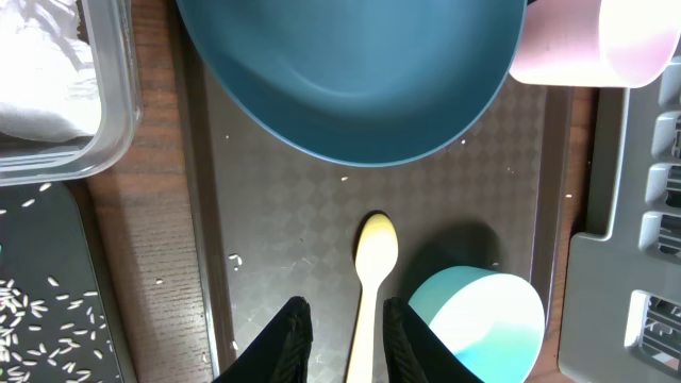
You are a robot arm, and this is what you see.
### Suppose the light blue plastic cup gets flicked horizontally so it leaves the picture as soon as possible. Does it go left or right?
Right

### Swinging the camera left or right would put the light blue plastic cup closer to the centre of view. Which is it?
Right

